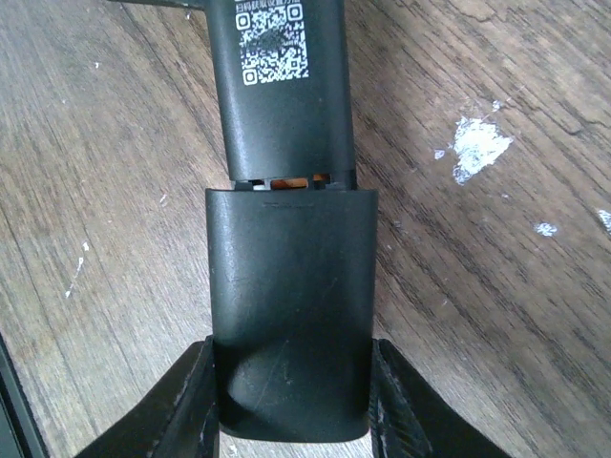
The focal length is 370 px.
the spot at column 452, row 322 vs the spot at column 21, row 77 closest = spot at column 452, row 322
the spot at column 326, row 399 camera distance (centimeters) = 9
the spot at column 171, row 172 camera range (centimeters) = 17
